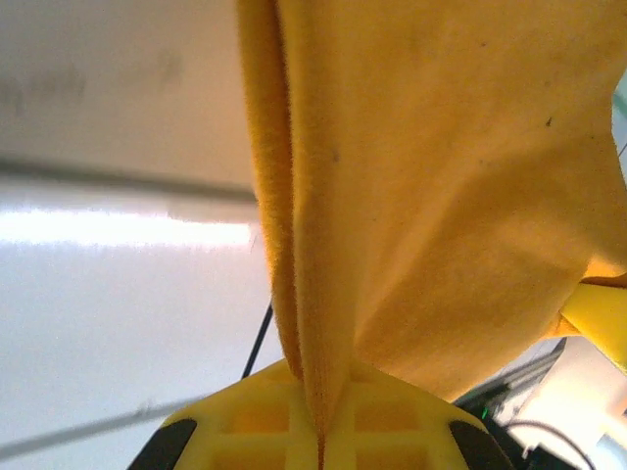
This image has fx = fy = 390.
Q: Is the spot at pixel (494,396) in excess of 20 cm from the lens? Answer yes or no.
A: Yes
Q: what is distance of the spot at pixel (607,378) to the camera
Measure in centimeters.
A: 63.3 cm
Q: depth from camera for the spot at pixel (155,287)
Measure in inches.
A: 5.1 in
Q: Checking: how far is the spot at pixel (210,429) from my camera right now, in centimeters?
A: 6.1 cm
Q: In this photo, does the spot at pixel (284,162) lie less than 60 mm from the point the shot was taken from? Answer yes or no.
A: No
